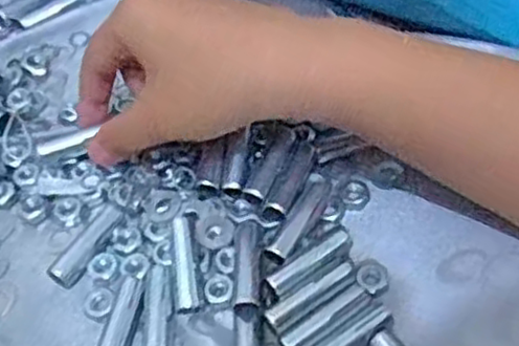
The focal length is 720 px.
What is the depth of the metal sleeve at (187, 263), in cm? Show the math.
Opposite edges: (181, 212), (188, 314)
Real size ≈ 4.3 cm
Apparent size = √((188 - 181)² + (314 - 212)²) = 102 px
Distance = focal length · real size / apparent size = 720 · 4.3 / 102 = 30.4 cm
